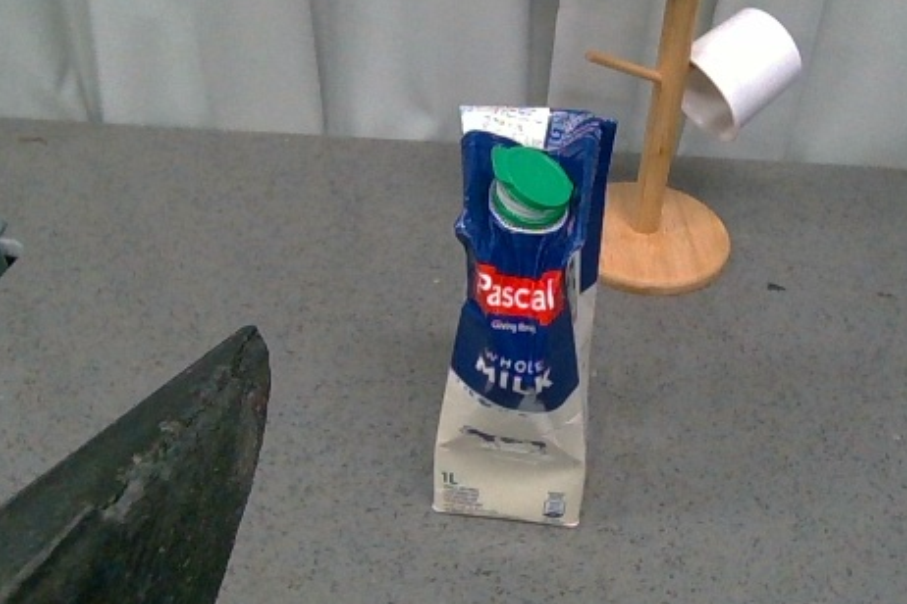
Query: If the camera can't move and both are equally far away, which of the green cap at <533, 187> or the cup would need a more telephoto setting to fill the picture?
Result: the green cap
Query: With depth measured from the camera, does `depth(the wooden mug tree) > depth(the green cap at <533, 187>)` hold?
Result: yes
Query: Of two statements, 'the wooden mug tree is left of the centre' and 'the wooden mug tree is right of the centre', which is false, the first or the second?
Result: the first
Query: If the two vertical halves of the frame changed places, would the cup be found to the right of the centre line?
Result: no
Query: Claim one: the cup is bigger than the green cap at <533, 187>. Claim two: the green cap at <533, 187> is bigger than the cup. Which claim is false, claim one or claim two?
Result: claim two
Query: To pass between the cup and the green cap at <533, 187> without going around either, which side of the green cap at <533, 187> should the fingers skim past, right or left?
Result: right
